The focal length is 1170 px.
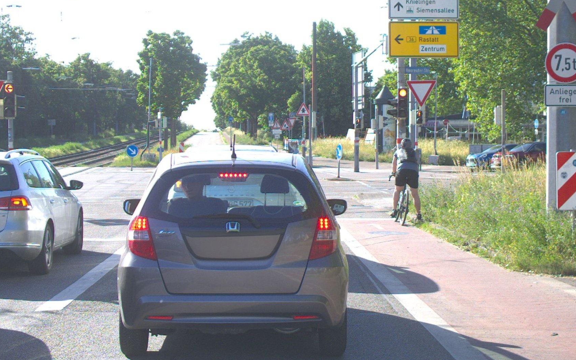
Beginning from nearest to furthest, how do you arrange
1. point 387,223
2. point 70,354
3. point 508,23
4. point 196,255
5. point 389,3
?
point 196,255
point 70,354
point 387,223
point 389,3
point 508,23

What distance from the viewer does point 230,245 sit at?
320 inches

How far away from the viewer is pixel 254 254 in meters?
8.10

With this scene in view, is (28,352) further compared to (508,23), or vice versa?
(508,23)

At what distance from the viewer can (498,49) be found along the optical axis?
258 ft

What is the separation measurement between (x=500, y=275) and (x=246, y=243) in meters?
7.04

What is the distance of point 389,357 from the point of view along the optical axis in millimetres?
8707

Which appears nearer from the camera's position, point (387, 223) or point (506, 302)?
point (506, 302)

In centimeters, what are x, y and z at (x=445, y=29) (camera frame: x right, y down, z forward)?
(434, -414, 3233)

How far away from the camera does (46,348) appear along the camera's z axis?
29.1 feet

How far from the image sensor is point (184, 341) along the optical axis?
8.50m

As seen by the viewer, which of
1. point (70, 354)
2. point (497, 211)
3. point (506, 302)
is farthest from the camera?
point (497, 211)

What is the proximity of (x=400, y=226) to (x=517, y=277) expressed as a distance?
25.3 feet

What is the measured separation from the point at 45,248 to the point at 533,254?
6271mm

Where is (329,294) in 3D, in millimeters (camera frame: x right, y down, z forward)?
(284, 791, 8119)

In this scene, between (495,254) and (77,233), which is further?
(495,254)

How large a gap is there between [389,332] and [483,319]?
137 cm

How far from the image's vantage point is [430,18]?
32.3m

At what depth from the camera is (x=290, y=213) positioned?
9537mm

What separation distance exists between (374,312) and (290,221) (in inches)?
76.8

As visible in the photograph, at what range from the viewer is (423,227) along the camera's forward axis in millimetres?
22715

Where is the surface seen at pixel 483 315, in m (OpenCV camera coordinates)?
(1.82, 1.25, 10.93)

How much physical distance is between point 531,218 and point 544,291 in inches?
217
